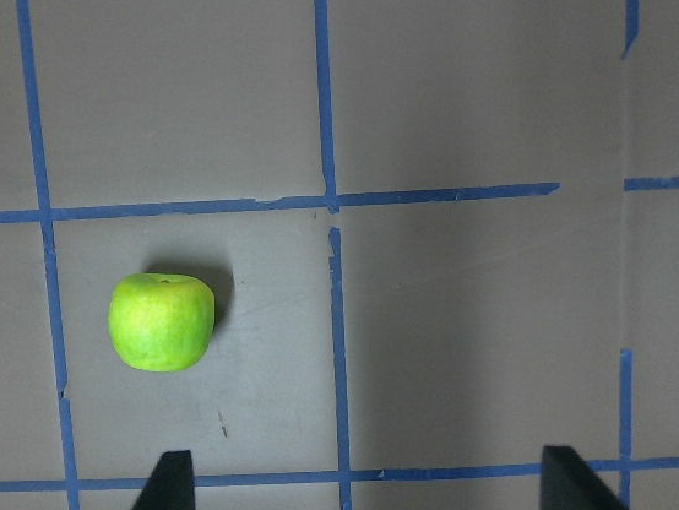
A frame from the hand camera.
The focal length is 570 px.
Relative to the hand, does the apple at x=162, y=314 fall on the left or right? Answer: left
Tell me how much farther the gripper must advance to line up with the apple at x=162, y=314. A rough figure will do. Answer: 24 centimeters
